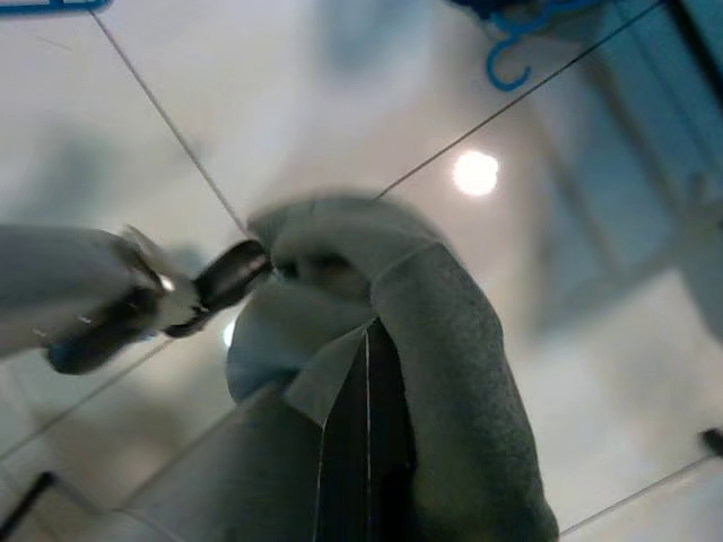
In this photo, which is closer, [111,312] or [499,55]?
[111,312]

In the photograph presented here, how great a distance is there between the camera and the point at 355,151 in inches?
24.41

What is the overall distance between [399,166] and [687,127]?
1.203 feet

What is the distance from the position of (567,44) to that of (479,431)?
2.101ft

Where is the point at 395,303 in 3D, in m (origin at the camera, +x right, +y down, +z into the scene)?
(0.007, 0.008, 0.097)

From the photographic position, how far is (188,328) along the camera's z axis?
0.484m

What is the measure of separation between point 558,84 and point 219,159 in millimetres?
466

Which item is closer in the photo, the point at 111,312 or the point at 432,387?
the point at 432,387

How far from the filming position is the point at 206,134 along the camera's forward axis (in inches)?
25.25

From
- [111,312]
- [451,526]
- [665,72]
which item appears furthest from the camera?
[665,72]

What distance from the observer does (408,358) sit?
8.9 centimetres

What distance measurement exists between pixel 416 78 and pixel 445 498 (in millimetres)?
606

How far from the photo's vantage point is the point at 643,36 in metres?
0.576

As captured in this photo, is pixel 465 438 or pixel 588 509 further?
pixel 588 509

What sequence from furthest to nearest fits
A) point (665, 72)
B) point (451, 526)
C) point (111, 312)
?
1. point (665, 72)
2. point (111, 312)
3. point (451, 526)

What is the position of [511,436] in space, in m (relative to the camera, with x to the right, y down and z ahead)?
(0.026, 0.030, 0.079)

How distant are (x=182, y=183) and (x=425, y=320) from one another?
2.085ft

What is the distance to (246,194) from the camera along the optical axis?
25.26 inches

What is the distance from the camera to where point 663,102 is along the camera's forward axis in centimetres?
57.7

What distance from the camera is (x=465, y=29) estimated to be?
595 mm

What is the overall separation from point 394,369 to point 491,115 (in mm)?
583

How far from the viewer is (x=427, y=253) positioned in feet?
0.324

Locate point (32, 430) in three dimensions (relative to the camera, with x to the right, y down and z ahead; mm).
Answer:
(-538, 271, 743)
